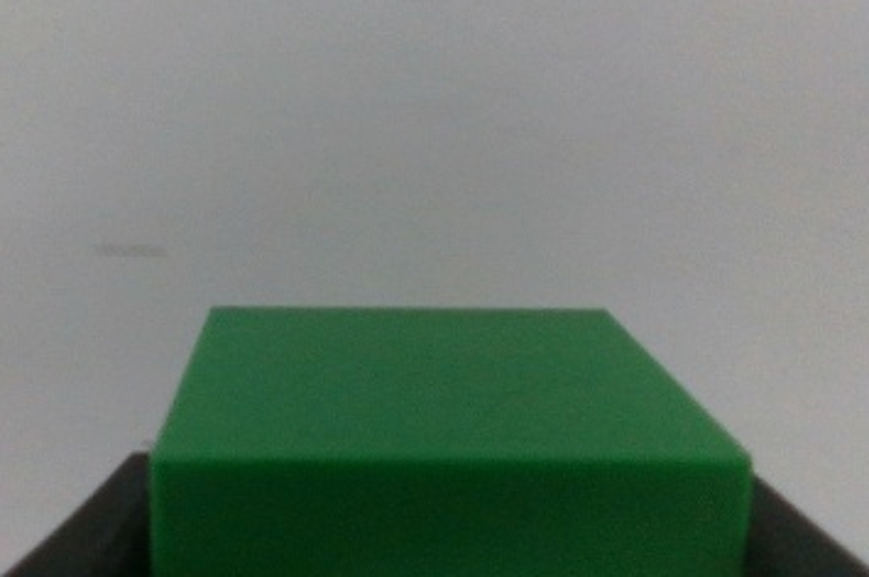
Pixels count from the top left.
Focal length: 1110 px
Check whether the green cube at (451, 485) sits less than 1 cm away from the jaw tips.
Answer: nope
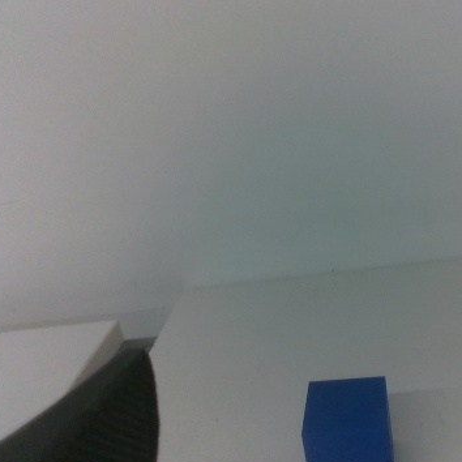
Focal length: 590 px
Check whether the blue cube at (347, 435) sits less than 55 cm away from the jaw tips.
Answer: yep
